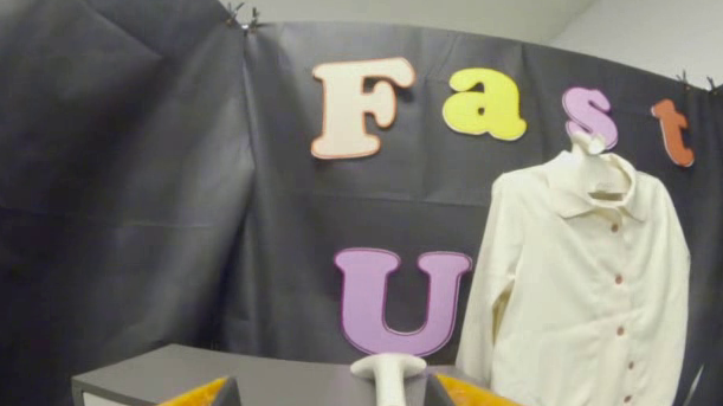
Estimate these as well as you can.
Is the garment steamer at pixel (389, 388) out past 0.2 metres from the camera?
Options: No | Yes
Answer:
Yes
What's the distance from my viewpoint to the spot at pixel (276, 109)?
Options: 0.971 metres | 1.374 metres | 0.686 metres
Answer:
0.971 metres
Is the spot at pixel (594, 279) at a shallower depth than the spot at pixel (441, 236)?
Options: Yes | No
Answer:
Yes
